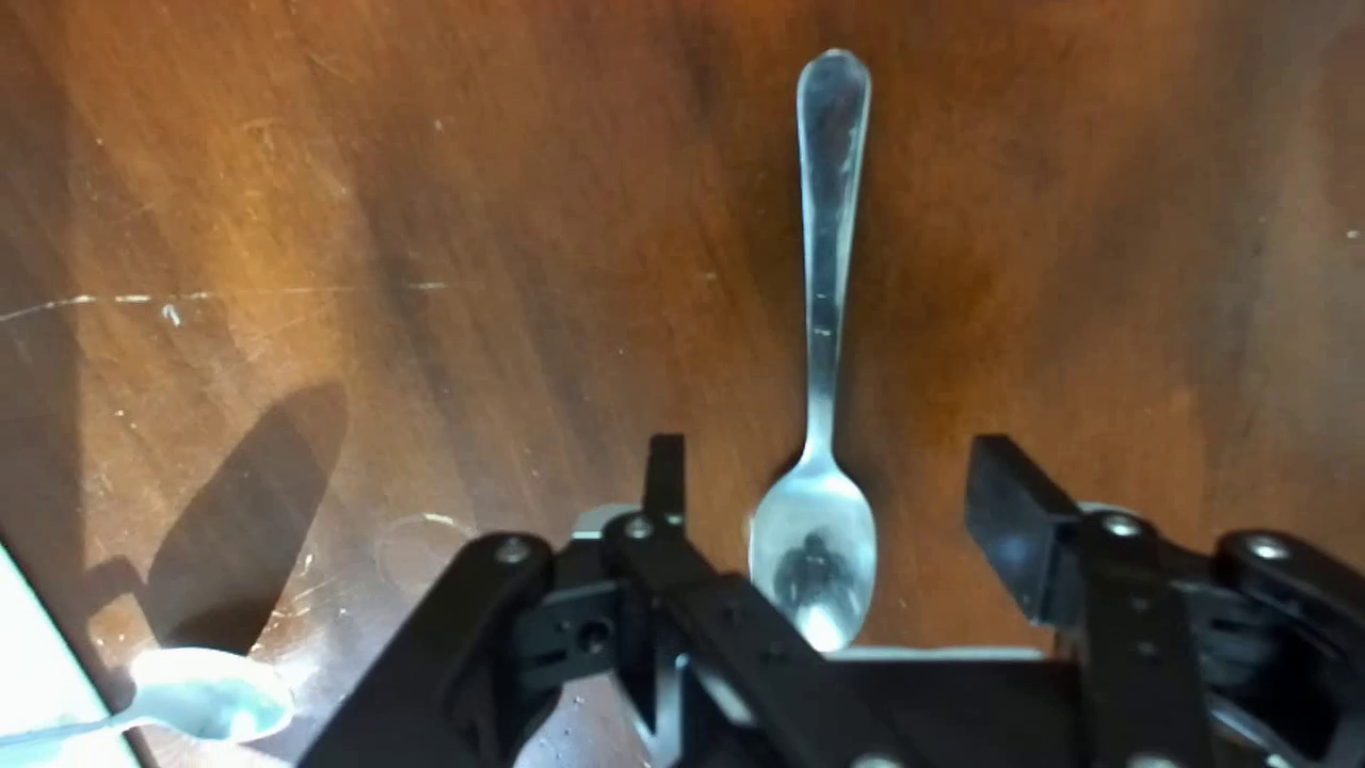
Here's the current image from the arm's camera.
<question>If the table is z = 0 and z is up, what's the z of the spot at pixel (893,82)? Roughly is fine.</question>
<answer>Its height is 0.00 m.</answer>
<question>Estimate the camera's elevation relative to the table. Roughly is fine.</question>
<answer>The camera is at 0.16 m.</answer>
